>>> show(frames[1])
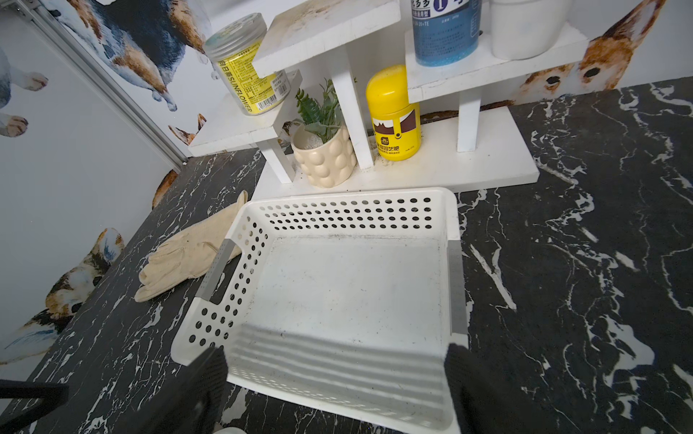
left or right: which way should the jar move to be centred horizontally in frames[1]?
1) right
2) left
1
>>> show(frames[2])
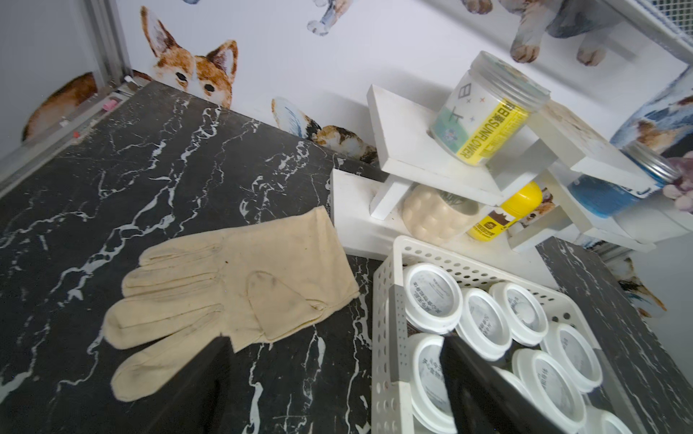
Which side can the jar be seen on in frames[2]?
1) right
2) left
1
